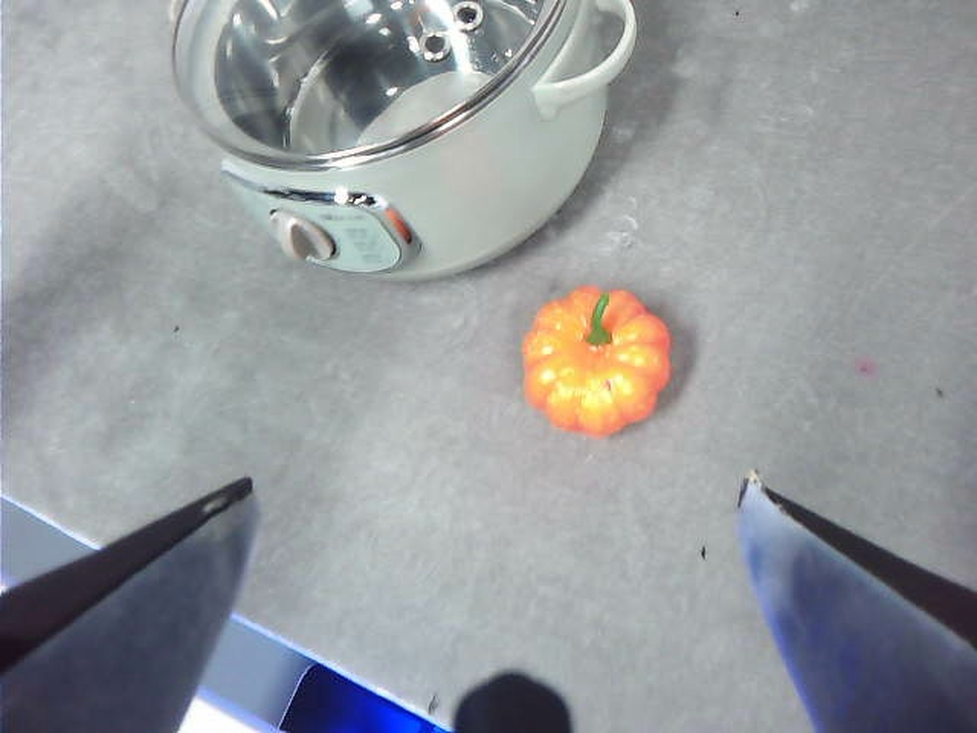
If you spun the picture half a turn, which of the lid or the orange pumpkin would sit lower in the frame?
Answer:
the lid
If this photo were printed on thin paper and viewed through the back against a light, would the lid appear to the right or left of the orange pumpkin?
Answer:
right
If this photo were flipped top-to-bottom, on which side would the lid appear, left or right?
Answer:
left
